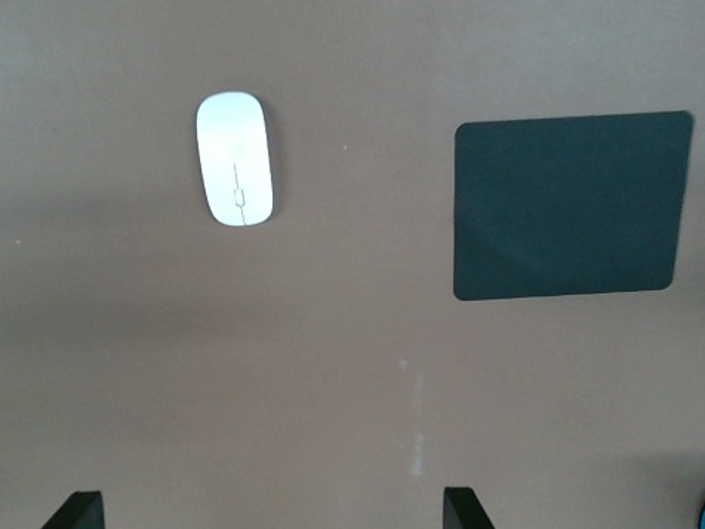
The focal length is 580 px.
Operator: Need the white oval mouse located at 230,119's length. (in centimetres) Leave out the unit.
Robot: 11.4
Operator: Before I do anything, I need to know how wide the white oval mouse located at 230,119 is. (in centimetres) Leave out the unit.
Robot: 5.9
